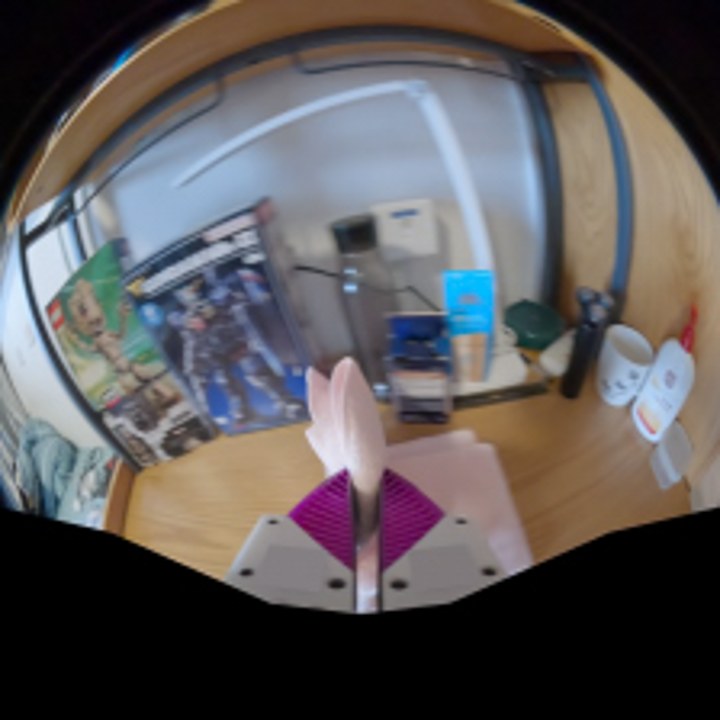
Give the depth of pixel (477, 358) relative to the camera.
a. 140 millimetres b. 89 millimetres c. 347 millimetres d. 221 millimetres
c
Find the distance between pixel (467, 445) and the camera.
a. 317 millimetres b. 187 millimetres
a
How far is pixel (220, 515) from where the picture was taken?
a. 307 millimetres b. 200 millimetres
a
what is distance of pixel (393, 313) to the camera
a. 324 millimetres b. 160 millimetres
a
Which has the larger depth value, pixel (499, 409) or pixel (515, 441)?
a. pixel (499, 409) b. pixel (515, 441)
a
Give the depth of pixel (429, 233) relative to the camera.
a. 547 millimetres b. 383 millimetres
b
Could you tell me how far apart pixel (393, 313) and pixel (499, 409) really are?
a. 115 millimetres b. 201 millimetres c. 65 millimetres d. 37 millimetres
b
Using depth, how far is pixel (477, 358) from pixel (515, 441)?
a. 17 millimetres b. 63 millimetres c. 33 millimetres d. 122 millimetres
d
